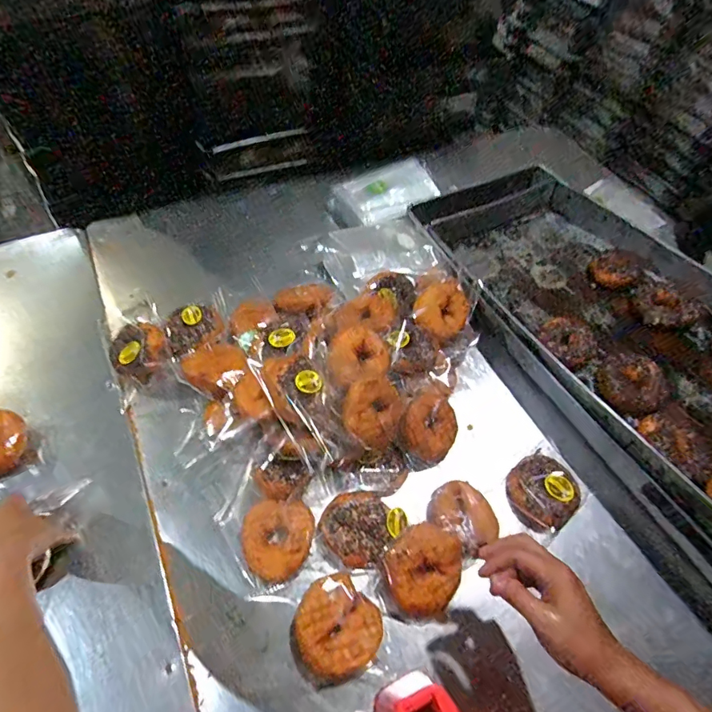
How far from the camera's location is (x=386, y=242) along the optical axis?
850 mm

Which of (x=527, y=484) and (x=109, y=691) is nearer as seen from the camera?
(x=109, y=691)

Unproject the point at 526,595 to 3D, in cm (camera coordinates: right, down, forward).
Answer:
(16.2, 22.9, 42.7)

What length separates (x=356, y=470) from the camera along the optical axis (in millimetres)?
603

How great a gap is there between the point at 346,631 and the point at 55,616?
0.352 metres

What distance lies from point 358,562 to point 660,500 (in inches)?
16.67

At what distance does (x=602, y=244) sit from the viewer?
961 millimetres

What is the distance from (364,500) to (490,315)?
387 millimetres

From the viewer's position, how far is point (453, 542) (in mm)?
580

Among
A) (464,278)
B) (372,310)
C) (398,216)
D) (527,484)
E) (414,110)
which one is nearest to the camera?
(527,484)

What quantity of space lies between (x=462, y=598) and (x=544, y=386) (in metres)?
0.345

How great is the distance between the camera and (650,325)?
802 mm

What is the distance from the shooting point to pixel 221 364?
69.0cm

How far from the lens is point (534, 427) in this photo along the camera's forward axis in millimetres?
723

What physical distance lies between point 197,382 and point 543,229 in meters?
0.792

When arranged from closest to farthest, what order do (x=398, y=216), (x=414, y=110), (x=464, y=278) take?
(x=464, y=278)
(x=398, y=216)
(x=414, y=110)

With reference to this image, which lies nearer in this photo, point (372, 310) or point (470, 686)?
point (470, 686)

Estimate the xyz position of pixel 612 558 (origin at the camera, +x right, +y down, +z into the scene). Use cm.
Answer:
(35.6, 28.1, 62.1)

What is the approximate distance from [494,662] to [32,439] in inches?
27.58

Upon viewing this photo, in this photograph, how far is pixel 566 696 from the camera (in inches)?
20.61

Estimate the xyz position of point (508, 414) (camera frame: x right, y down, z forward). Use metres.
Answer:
(0.251, 0.097, 0.735)

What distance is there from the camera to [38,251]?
38.16 inches

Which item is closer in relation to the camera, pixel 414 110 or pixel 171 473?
pixel 171 473
